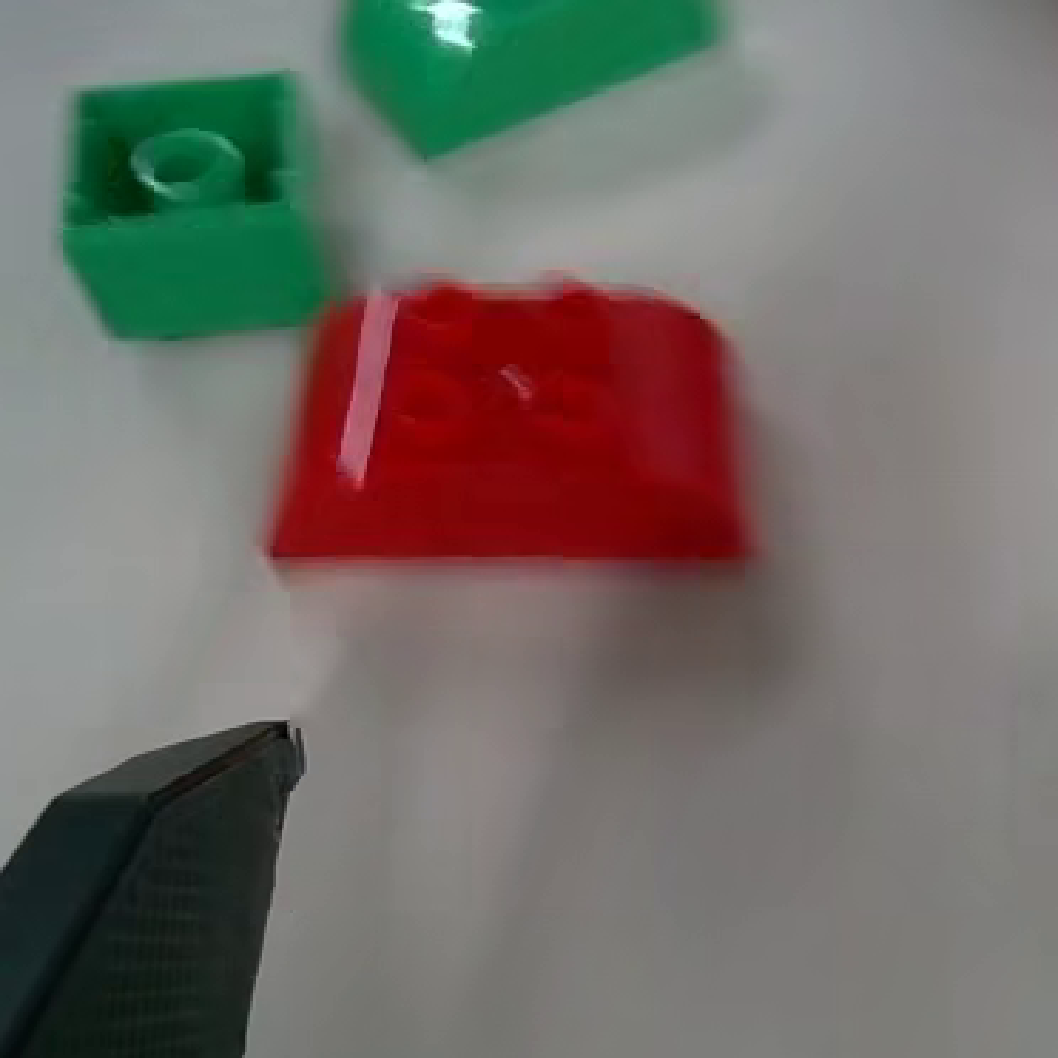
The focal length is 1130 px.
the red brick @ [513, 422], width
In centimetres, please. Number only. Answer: 3.4
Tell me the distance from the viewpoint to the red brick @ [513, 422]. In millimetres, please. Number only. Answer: 136
